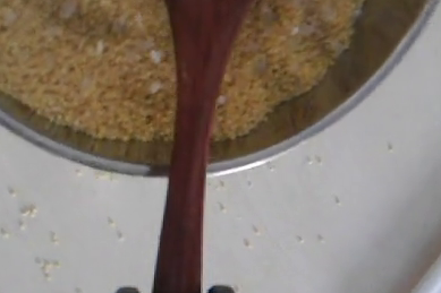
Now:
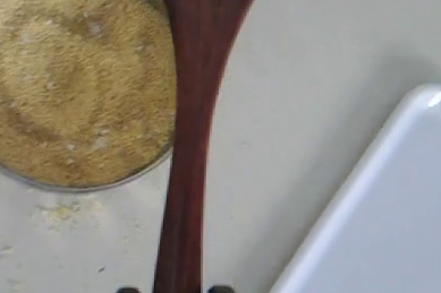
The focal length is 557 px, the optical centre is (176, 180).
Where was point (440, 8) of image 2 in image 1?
out of view
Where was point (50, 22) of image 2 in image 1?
out of view
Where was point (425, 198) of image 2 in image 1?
out of view
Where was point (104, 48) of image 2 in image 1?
out of view
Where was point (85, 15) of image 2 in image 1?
out of view
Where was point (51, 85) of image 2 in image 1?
out of view
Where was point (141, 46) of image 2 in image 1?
out of view
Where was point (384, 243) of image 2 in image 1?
out of view
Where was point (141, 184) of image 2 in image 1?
hidden
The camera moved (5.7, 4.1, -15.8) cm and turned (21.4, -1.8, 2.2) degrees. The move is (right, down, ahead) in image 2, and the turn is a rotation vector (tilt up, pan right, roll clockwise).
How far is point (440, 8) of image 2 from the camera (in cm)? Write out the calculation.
Same point in image 1: out of view, so can't triangulate
Depth ≈ 42.4 cm
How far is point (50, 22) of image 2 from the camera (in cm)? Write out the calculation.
Same point in image 1: out of view, so can't triangulate
Depth ≈ 31.8 cm
